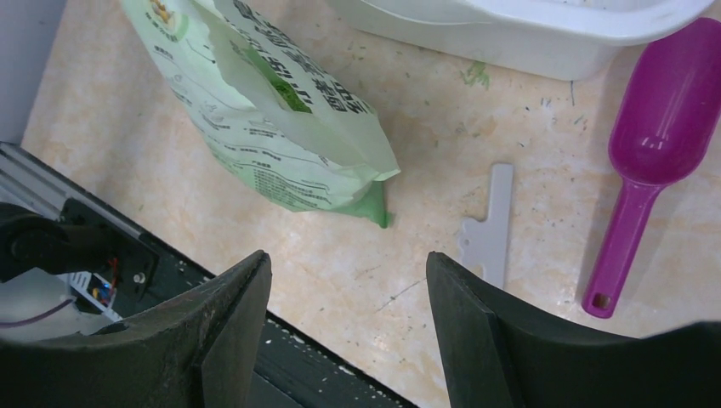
Query: Which one's nearer to the gripper jaws — the bag seen at (293, 135) or the magenta scoop seen at (667, 119)? Return JSON.
Result: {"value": "bag"}
